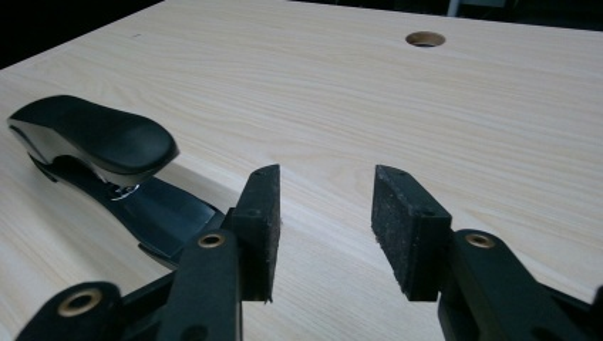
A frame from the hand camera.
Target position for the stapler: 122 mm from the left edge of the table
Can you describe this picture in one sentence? A black gripper with its two jaws open reaches over a pale wood-grain tabletop, with a dark stapler sitting on the left and a round hole near the far edge.
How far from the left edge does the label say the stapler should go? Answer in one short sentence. The label says it should go 122 mm from the left edge.
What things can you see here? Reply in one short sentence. I can see a stapler, a wooden-looking table with a round hole in it, and two black gripper jaws.
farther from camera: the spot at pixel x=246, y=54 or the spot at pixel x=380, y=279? The spot at pixel x=246, y=54.
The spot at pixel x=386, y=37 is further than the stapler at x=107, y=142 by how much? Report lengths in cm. Approx. 24.8 centimetres.
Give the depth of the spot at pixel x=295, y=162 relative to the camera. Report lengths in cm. Approx. 26.0 centimetres.
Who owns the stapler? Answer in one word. Unknown
